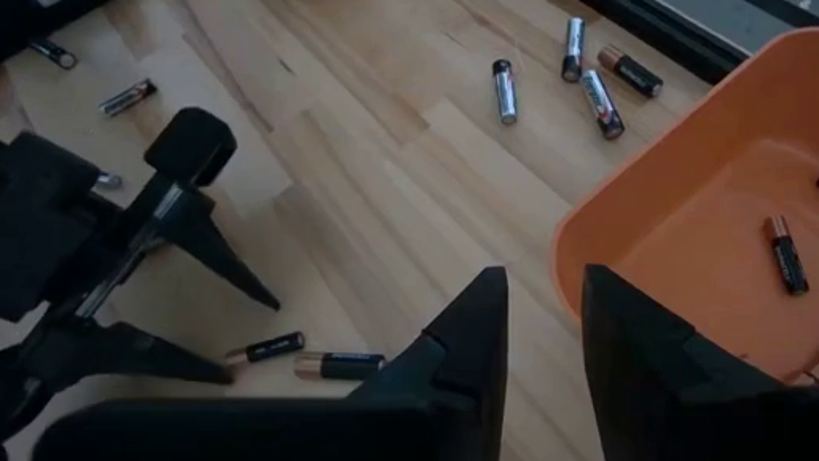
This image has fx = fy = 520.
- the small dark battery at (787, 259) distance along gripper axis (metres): 0.148
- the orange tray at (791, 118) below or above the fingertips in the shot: above
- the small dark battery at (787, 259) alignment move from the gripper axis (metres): 0.151 right; 0.072 down
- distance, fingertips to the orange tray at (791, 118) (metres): 0.260
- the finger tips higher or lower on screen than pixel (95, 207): lower
